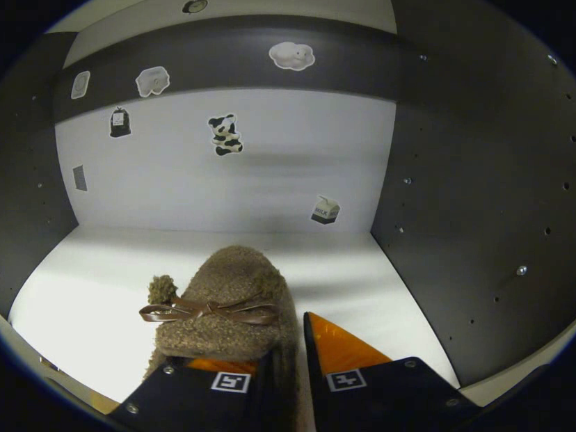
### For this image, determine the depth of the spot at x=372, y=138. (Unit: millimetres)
~249 mm

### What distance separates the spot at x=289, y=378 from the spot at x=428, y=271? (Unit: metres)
~0.176 m

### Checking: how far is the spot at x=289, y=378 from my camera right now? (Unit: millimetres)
~80 mm

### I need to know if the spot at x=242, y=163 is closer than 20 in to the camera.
yes

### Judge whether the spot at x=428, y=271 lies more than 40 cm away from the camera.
no

